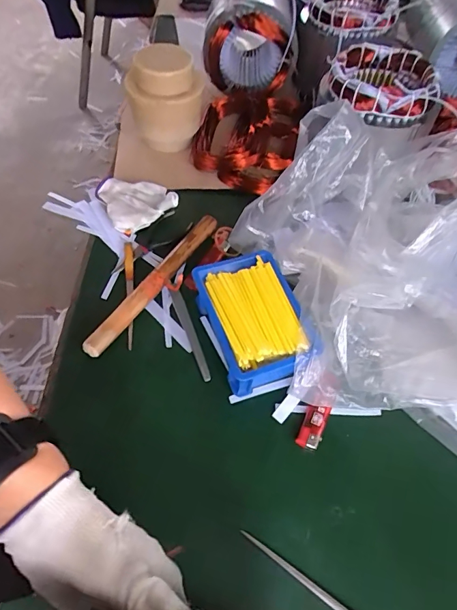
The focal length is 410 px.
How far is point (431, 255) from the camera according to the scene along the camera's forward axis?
45.7 cm

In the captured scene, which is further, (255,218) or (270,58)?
(270,58)

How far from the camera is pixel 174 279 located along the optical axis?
0.53m

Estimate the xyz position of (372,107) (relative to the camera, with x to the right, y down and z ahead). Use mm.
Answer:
(188, -257, 538)

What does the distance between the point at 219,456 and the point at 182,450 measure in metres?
0.04

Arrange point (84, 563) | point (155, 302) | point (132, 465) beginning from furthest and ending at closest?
point (155, 302)
point (132, 465)
point (84, 563)

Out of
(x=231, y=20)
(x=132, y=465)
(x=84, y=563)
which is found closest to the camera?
(x=84, y=563)

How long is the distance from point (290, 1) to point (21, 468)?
737 millimetres

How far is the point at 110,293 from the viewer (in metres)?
0.51

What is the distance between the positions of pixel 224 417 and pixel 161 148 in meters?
0.45

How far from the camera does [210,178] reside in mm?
655

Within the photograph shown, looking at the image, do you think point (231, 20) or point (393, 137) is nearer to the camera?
point (393, 137)

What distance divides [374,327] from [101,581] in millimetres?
329

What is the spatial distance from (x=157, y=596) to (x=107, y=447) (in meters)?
0.19

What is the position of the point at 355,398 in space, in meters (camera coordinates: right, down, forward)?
(0.131, 0.096, 0.425)

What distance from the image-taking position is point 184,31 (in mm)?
936

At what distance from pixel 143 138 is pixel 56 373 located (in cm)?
41.0

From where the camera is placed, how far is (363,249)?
47.9 centimetres

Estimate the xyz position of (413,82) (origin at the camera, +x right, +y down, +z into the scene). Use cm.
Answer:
(26.5, -32.0, 59.3)

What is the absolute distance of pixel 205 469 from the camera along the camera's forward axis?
405 millimetres

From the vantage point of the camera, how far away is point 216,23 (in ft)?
2.13

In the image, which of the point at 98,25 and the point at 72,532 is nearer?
the point at 72,532

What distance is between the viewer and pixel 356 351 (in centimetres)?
42.2
